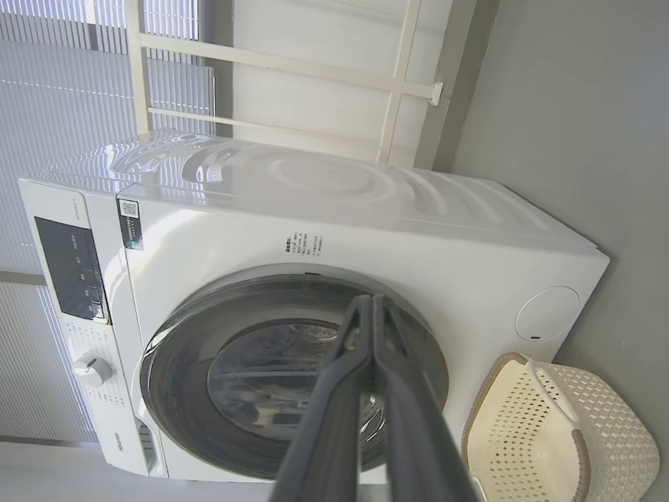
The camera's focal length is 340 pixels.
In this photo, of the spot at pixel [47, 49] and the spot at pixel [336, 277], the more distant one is the spot at pixel [47, 49].
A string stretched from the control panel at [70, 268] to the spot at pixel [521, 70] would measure 96.0 centimetres.
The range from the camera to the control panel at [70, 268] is 45.2 centimetres.
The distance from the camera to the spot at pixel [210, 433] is 56.9 centimetres.
